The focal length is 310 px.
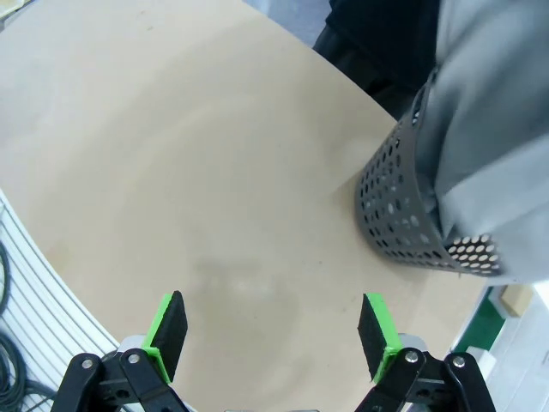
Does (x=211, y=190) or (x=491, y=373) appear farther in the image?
(x=491, y=373)

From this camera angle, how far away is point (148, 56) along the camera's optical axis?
481 mm

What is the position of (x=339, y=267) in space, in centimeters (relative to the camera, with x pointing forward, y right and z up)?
(46.6, 9.8, -8.0)

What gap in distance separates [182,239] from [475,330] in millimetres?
1546

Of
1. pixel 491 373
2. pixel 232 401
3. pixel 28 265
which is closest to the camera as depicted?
pixel 232 401

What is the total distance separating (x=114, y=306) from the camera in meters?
0.39

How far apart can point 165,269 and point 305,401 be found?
0.29 metres

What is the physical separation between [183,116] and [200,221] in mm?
175

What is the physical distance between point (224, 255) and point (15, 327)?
0.47 meters

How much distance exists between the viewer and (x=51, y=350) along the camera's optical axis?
1.444ft

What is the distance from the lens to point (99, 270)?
0.40m

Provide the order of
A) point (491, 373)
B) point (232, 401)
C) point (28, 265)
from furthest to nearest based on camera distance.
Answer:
point (491, 373)
point (28, 265)
point (232, 401)

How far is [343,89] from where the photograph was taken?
21.00 inches

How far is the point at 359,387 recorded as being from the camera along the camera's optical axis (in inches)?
17.09

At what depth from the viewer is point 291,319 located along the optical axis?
1.436ft

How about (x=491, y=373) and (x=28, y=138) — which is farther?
(x=491, y=373)

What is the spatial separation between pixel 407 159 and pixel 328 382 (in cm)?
34.4

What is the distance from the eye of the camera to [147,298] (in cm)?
40.6

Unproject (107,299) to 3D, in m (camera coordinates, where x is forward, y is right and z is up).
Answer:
(0.394, -0.241, -0.121)

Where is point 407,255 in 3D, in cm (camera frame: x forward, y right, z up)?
(37.8, 17.2, -5.2)

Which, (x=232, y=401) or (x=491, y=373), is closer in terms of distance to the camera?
(x=232, y=401)

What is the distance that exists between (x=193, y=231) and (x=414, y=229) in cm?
29.6

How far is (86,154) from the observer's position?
0.43 metres
